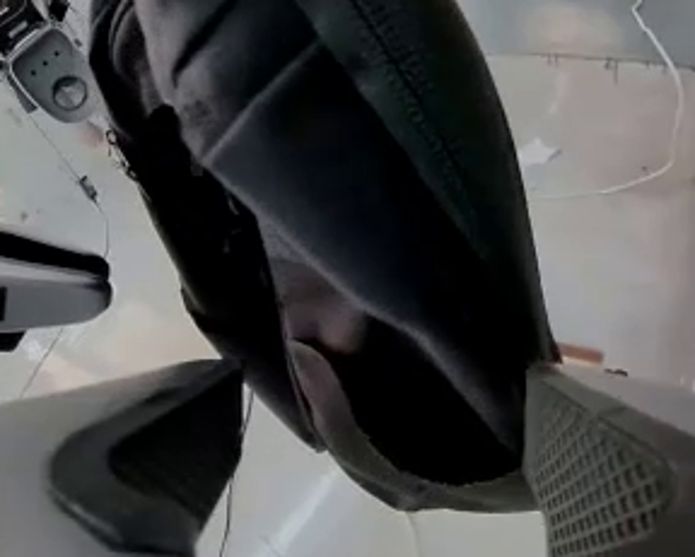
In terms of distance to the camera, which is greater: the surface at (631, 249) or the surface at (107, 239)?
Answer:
The surface at (107, 239)
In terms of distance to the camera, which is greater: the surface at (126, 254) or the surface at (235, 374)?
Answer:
The surface at (126, 254)
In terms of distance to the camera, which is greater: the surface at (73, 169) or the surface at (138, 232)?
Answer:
The surface at (73, 169)
